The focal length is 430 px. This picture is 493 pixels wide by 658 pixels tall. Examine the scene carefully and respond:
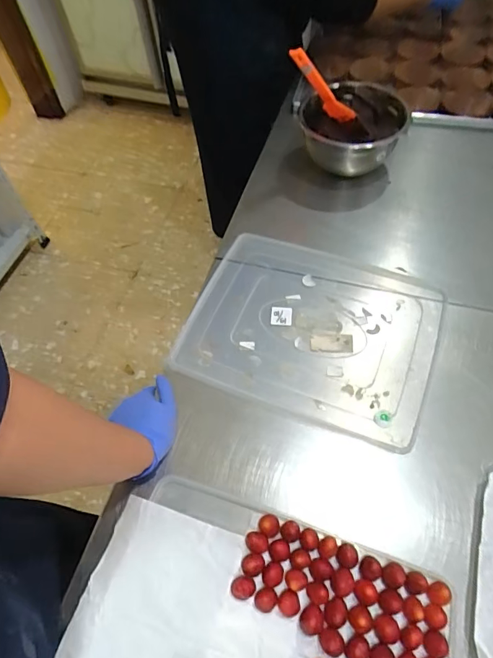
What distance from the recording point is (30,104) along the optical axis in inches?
78.91

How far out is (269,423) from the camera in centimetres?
57.4

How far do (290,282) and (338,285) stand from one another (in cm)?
7.6

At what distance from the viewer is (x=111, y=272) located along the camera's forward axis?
165.1 centimetres

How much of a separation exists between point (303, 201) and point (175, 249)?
38.25 inches

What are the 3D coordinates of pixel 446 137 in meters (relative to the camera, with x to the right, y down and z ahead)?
(0.399, -0.382, 0.863)

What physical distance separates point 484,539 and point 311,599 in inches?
7.75

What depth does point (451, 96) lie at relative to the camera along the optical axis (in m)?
0.921

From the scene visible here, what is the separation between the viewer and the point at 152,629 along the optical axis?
457 millimetres

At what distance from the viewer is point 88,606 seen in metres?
0.470

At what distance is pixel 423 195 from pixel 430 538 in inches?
22.77

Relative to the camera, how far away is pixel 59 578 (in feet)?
1.612

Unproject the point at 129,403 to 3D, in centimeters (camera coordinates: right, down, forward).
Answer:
(-15.7, 10.0, 57.9)

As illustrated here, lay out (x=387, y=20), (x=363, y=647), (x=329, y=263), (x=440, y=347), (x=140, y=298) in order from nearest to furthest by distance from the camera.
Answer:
(x=363, y=647)
(x=440, y=347)
(x=329, y=263)
(x=387, y=20)
(x=140, y=298)

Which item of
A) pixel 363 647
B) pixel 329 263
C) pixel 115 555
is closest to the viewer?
pixel 363 647

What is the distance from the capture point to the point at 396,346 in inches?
24.60

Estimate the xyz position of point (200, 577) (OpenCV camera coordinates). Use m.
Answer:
(-0.051, 0.276, 0.481)

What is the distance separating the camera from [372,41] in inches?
40.29

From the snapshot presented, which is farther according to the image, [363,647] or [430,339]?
[430,339]

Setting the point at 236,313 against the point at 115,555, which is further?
the point at 236,313

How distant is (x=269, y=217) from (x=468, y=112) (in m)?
0.518

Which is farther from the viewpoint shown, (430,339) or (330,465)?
(430,339)

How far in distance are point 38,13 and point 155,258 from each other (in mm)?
1100
